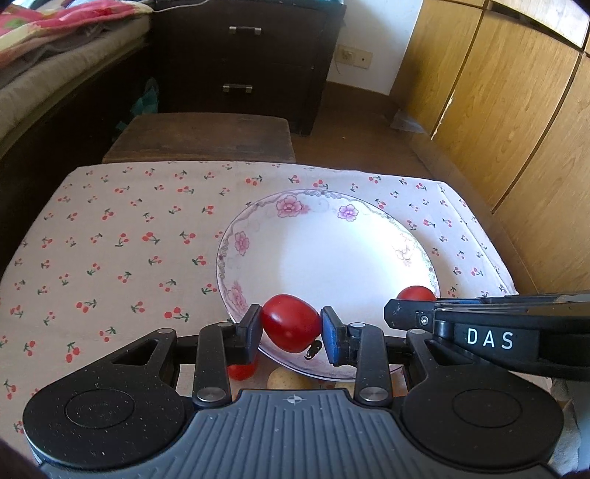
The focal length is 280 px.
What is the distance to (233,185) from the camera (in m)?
0.31

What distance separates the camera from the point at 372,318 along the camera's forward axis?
21.7cm

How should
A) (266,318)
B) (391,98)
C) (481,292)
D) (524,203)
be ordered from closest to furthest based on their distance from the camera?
(266,318) < (481,292) < (524,203) < (391,98)

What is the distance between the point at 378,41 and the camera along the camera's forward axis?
3.124 feet

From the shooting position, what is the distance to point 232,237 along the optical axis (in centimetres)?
21.6

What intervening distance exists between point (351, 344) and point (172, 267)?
176mm

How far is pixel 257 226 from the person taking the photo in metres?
0.24

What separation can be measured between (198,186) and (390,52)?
123.6 cm

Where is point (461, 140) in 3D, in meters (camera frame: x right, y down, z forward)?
(0.573, -0.376, 0.765)

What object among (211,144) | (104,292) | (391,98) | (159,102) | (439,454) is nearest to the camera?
(439,454)

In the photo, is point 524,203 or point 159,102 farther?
point 159,102

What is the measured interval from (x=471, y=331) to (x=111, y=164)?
40.3 cm

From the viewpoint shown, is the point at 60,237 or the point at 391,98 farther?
the point at 391,98

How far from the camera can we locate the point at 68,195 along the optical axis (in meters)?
0.25

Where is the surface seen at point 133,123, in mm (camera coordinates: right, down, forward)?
(-270, -213, 371)

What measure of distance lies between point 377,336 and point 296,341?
0.174 feet

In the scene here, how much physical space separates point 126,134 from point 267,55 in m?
0.55

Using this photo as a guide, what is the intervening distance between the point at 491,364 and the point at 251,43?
88.0 cm

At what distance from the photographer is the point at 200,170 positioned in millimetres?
312

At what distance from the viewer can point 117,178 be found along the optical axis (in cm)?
28.2

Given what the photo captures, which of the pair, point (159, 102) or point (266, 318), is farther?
point (159, 102)

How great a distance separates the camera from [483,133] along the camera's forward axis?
659 millimetres

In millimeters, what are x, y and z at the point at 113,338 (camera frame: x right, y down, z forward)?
(-135, 66, 166)
